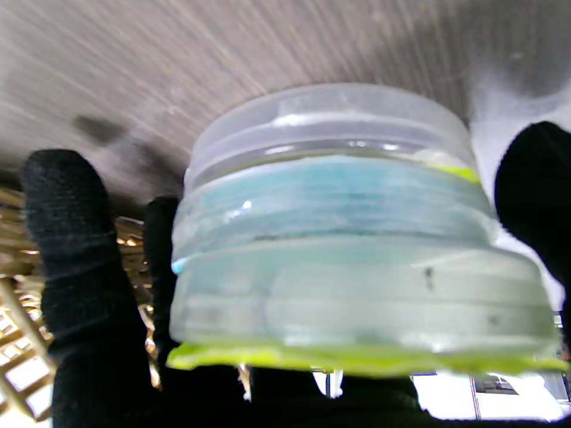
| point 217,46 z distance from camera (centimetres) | 6.4 |
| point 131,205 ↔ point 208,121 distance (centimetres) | 7.1 |
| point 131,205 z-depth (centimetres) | 13.5 |
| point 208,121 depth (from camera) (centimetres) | 8.5 |
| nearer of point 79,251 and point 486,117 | point 79,251 |
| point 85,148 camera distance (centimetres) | 9.5 |
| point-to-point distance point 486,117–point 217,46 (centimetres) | 7.3 |
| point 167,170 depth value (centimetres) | 10.9 |
